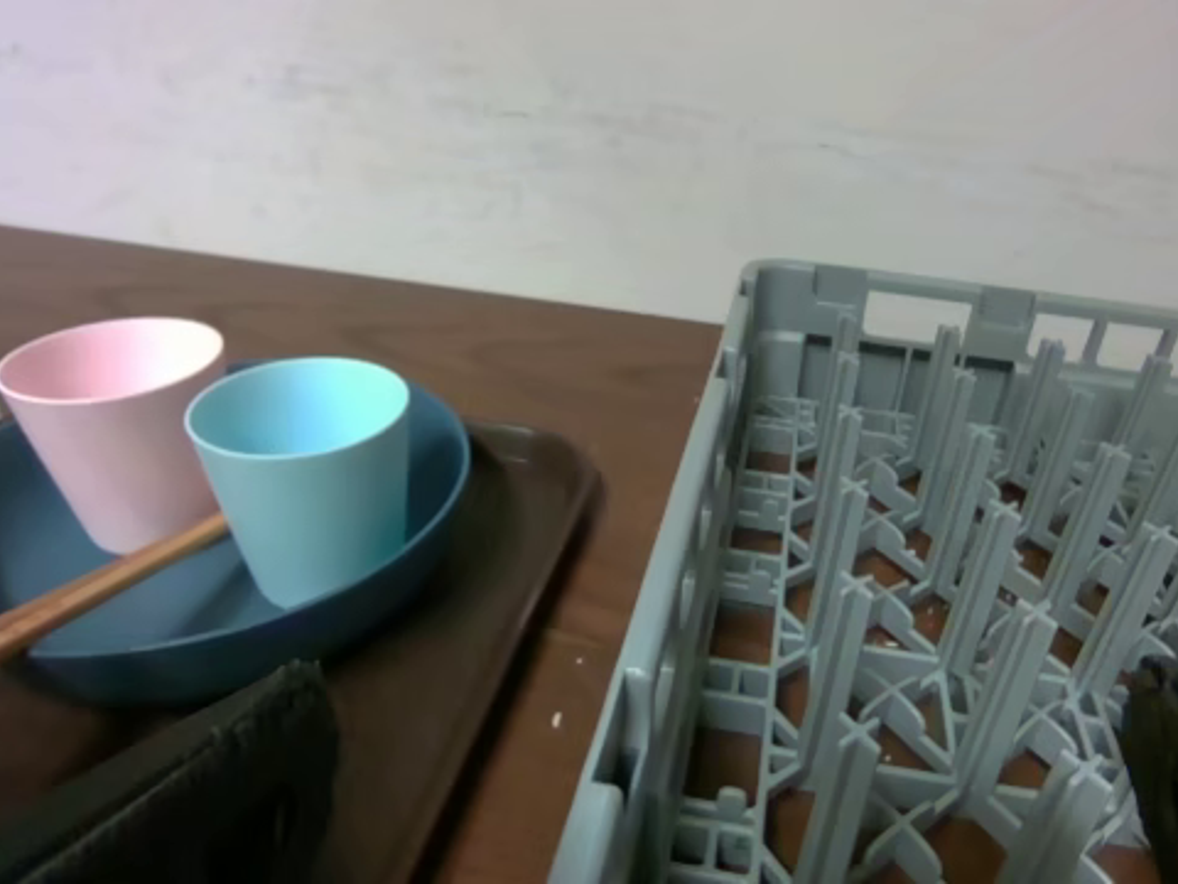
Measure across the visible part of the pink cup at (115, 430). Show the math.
True size ≈ 6.9 cm
Opposite edges: (45, 466), (214, 381)
Apparent size = √((214 − 45)² + (466 − 381)²) = 189 px
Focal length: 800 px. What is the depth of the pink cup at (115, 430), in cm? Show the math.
Distance = focal length × true size / apparent size = 800 × 6.9 / 189 = 29.2 cm
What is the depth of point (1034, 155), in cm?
53.2
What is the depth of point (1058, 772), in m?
0.189
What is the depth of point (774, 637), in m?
0.318
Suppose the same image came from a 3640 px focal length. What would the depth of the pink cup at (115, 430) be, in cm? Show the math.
Distance = focal length × true size / apparent size = 3640 × 6.9 / 189 = 132.9 cm
